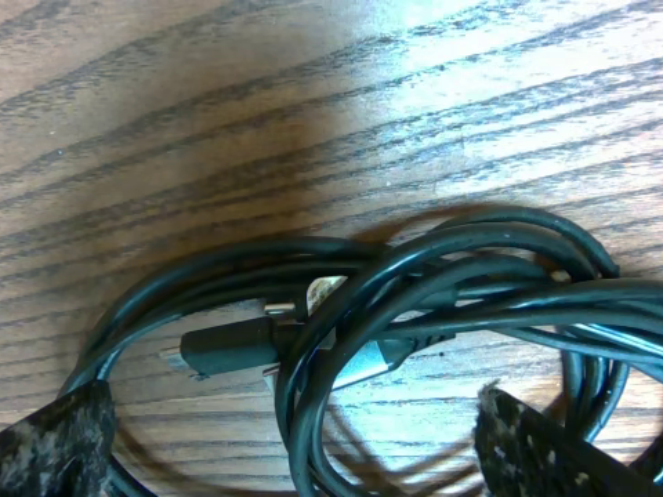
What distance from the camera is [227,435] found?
12.5 centimetres

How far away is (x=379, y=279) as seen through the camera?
98 mm

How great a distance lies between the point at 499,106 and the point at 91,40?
8.9cm

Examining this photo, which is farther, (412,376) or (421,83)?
(412,376)

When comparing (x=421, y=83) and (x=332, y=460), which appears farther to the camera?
(x=332, y=460)

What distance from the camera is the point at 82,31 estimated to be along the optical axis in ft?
0.300

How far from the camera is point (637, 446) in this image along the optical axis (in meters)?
0.131

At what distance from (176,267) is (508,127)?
83 millimetres

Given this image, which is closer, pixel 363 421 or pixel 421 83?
pixel 421 83

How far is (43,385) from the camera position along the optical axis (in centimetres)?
11.7

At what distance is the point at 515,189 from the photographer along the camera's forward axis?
106 mm

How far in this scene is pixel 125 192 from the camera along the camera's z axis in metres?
0.102

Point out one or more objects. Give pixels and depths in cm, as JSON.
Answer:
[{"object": "coil", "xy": [438, 298], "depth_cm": 10.2}]

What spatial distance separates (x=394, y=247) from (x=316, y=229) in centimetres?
1.9

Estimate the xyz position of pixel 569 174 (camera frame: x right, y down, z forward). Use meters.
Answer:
(0.054, -0.017, 0.106)

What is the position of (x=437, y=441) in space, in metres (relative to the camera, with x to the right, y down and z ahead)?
(0.029, 0.054, 0.128)

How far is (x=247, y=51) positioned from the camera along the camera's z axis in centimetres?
9.4

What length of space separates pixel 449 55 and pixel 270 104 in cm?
3.9
